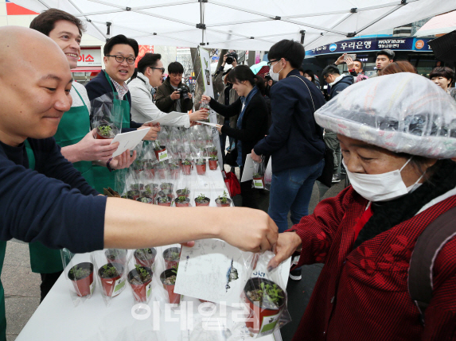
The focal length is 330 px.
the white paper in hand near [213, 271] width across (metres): 0.133
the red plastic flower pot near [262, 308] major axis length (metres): 0.093
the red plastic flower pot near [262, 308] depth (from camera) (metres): 0.567
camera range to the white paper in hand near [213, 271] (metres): 0.604
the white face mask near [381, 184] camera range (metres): 0.608
